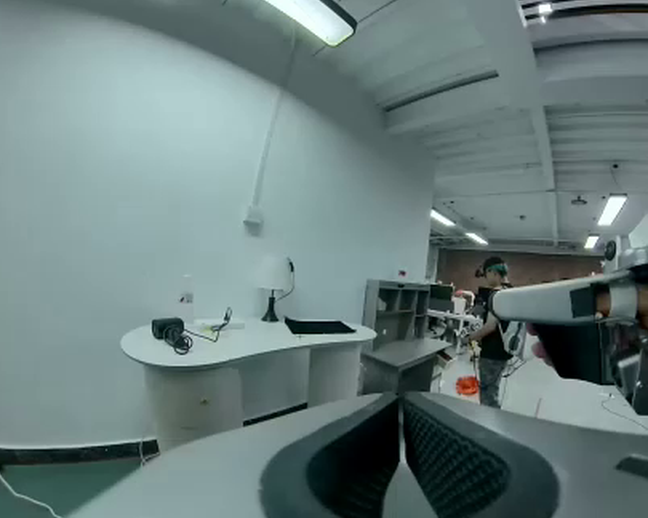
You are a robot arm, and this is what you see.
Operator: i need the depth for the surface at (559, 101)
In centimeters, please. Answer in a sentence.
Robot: The surface at (559, 101) sits 94.5cm from the camera.
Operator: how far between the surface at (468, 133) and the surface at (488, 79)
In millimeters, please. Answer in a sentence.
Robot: The estimated distance from the surface at (488, 79) to the surface at (468, 133) is 784mm.
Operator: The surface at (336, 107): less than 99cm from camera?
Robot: no
